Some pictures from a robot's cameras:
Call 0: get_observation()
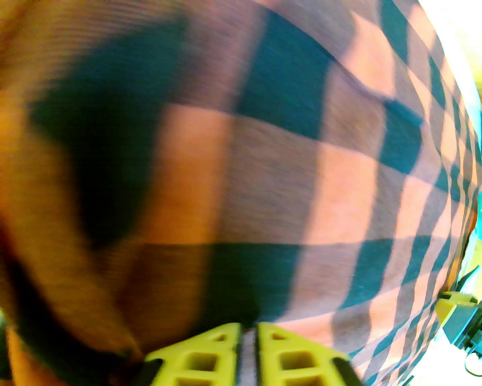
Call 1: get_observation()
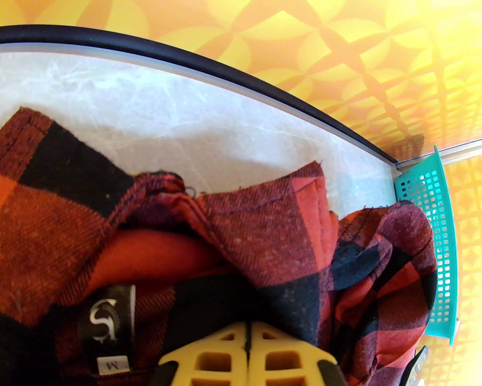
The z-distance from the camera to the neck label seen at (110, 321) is 5.9 cm.
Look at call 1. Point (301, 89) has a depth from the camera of 18.8 cm.
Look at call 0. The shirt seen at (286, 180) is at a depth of 9.2 cm.
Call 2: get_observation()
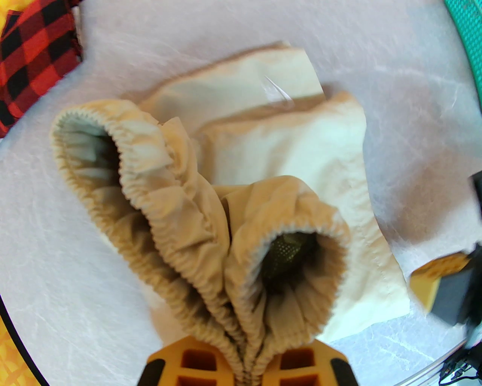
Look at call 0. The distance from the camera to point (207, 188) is 7.9 cm.
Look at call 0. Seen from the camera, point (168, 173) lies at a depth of 7.2 cm.
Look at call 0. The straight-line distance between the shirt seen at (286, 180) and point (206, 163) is 3.2 cm.
